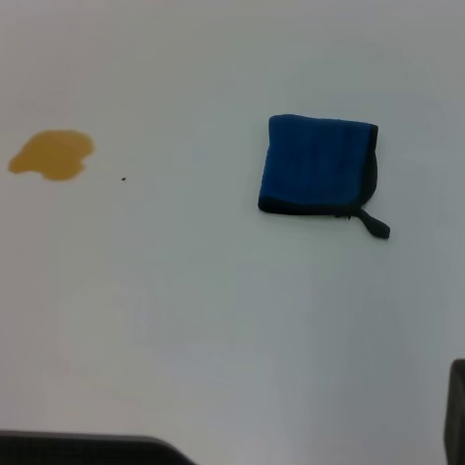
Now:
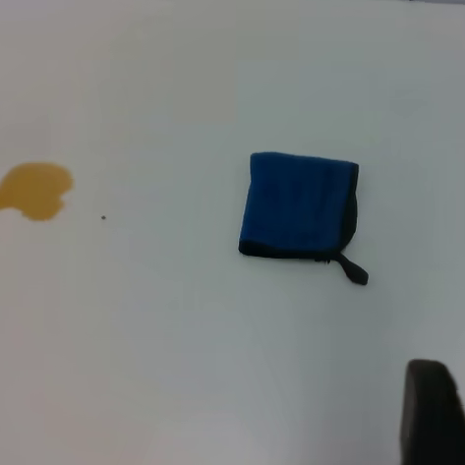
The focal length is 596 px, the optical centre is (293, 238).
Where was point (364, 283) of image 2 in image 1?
[385, 237]
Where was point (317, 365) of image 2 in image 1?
[339, 315]
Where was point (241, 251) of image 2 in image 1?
[261, 208]
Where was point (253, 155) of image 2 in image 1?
[272, 118]
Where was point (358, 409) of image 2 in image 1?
[383, 357]
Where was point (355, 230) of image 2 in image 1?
[375, 187]
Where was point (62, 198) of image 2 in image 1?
[83, 161]
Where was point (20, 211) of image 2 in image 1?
[40, 174]
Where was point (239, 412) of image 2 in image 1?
[261, 360]
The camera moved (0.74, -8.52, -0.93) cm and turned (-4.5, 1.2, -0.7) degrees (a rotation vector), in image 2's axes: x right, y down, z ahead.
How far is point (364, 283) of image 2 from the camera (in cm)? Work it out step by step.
Same point in image 1: (385, 237)
Lens distortion: small
Corrected for the turn = (385, 237) rotated by (4.5, -1.2, 0.7) degrees = (373, 191)
Shift in y = 191 - 283 = -92 px
Pixels from centre = 191 - 238 = -47 px
Depth = (focal length * move down - pixels from centre * move ahead) / shift = (596 * (-8.52) - (-47) * (-0.93)) / (-92) = (-5077.92 - 43.71) / (-92) = -5121.63 / (-92) = 55.7 cm
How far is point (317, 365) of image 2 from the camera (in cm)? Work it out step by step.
Same point in image 1: (339, 315)
Lens distortion: small
Corrected for the turn = (339, 315) rotated by (4.5, -1.2, 0.7) degrees = (326, 268)
Shift in y = 268 - 365 = -97 px
Pixels from centre = 268 - 238 = 30 px
Depth = (focal length * move down - pixels from centre * move ahead) / shift = (596 * (-8.52) - 30 * (-0.93)) / (-97) = (-5077.92 - (-27.9)) / (-97) = -5050.02 / (-97) = 52.1 cm
